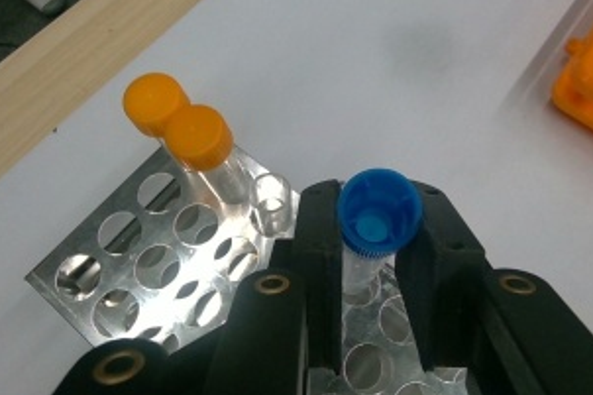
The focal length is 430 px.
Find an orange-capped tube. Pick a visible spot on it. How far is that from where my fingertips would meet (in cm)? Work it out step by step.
Where the fingertips would meet: pixel (368, 213), depth ≈ 11.2 cm
Orange-capped tube: pixel (199, 132), depth ≈ 14.3 cm
Forward = object depth − fingertip depth = 14.3 − 11.2 = 3.1 cm
Right of the fingertips ≈ -5.4 cm
Down from the fingertips ≈ -2.5 cm
Straight-line distance = √(forward² + right² + down²) = √(3.1² + (-5.4)² + (-2.5)²) = 6.7 cm
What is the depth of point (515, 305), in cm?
6.6
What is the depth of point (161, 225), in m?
0.186
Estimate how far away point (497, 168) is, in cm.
27.8
